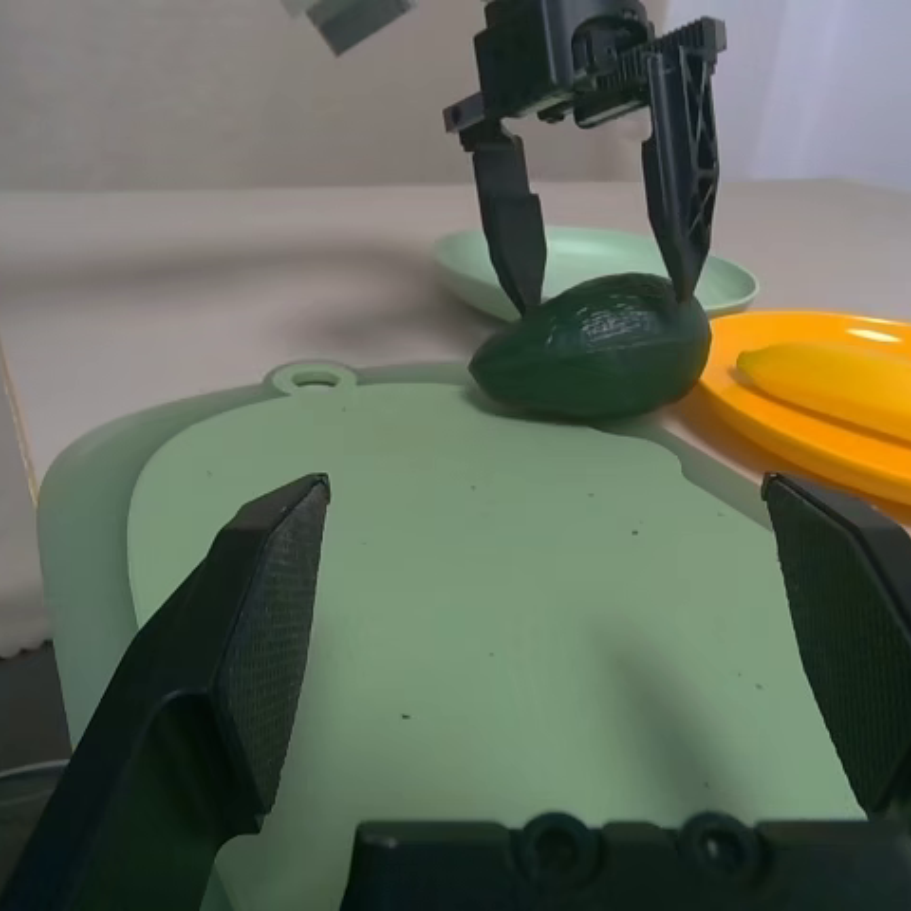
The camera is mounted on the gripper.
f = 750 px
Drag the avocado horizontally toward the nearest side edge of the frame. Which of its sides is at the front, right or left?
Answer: right
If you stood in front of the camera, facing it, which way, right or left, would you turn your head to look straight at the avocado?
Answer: left
